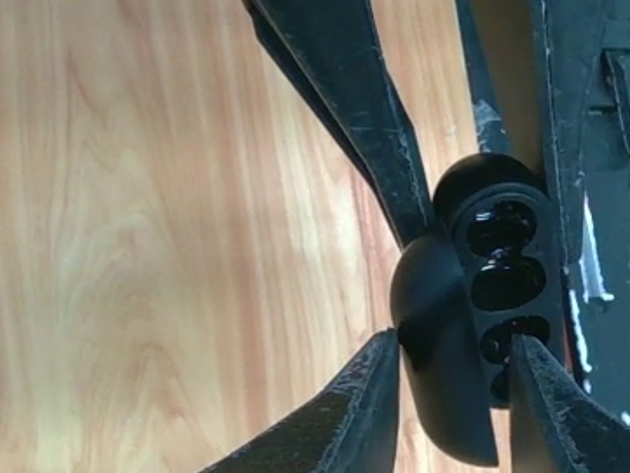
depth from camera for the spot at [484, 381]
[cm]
15.0
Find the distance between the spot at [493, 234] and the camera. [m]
0.147
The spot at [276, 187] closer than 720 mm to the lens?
Yes
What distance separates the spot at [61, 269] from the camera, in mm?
337
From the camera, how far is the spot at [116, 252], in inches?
13.5
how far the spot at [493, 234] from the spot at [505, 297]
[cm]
1.4
